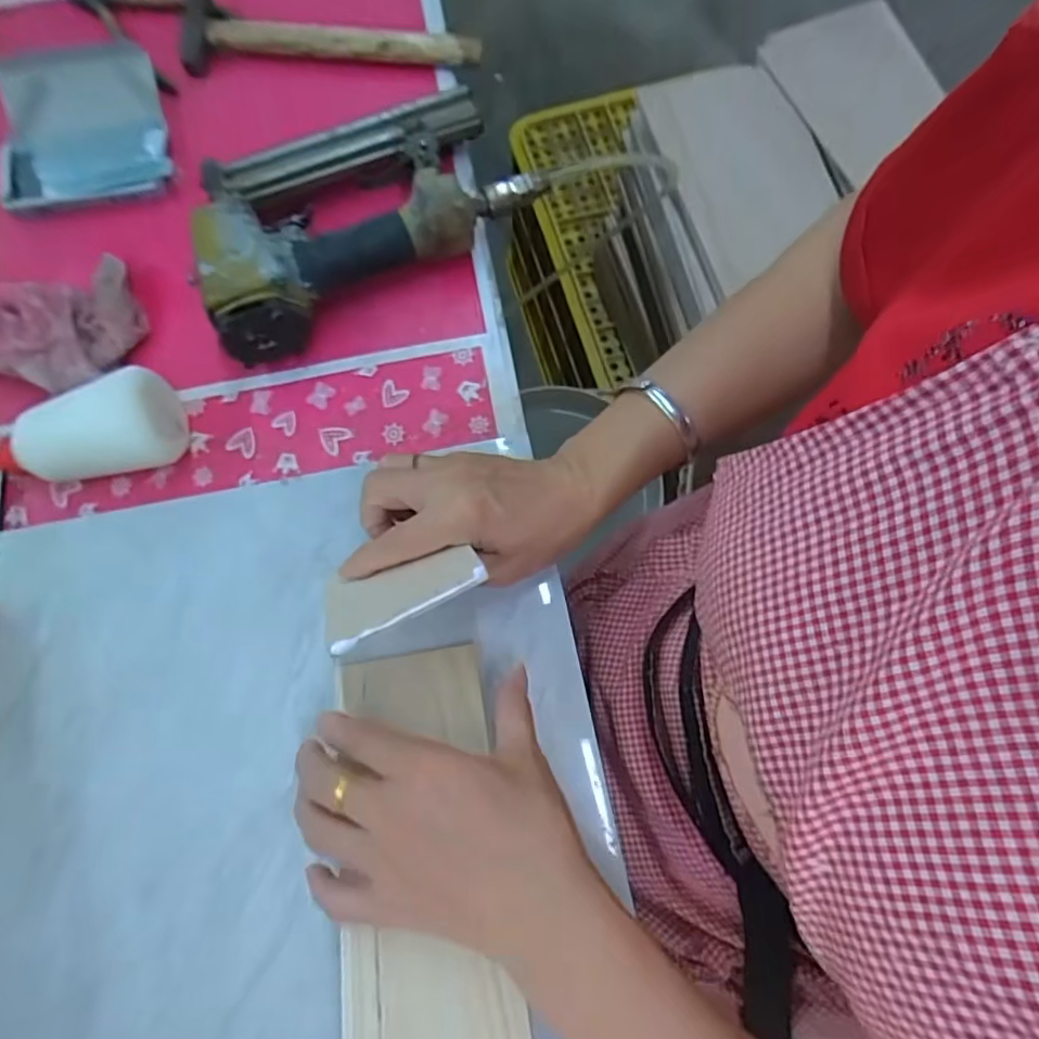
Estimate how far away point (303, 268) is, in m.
0.425
